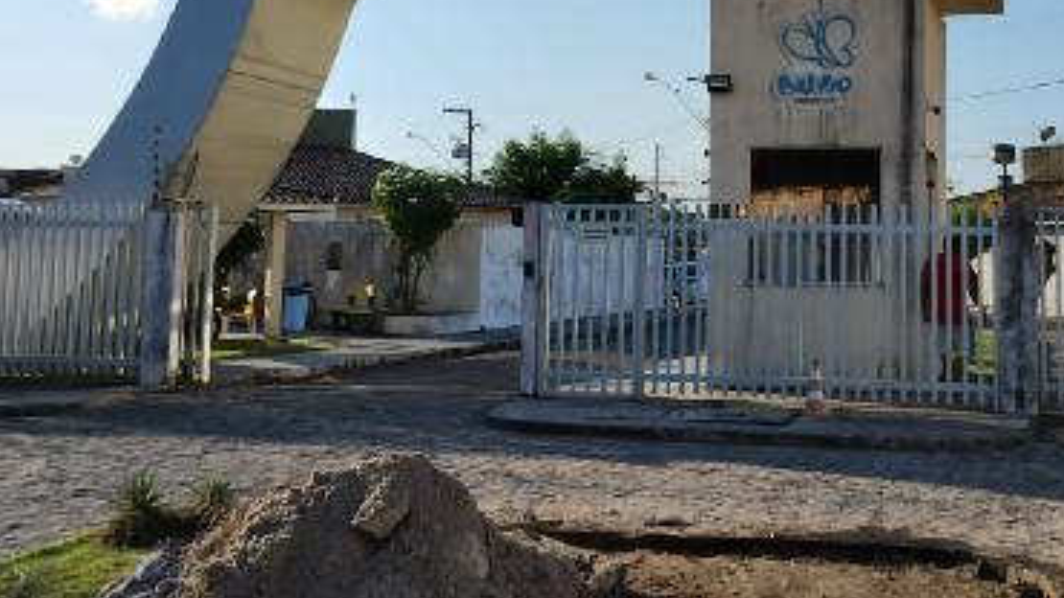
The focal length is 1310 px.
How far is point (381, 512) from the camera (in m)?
4.016
